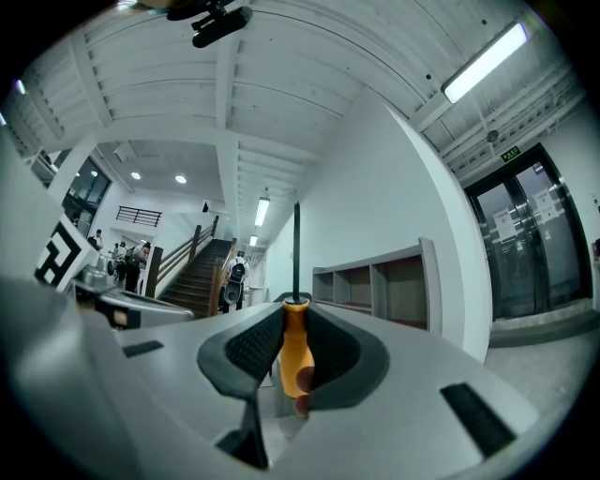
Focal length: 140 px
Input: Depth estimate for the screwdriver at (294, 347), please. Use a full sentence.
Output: The screwdriver at (294, 347) appears at a camera distance of 0.10 metres.
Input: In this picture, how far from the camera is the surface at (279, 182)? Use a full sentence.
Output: Looking through the camera, the surface at (279, 182) is about 2.44 metres away.
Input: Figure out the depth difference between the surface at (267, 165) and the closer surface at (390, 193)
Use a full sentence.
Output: The surface at (267, 165) is farther from the camera than the surface at (390, 193) by 1.39 metres.
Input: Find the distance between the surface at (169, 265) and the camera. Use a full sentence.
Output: Along the camera's viewing axis, the surface at (169, 265) is 2.79 metres out.
